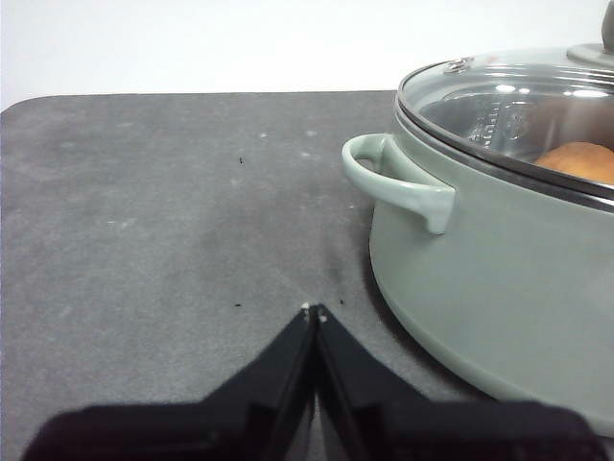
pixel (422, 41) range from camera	74.0 cm
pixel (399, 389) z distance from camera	8.2 cm
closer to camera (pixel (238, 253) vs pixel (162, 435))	pixel (162, 435)
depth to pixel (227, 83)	74.1 cm
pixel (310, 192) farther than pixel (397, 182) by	24.2 cm
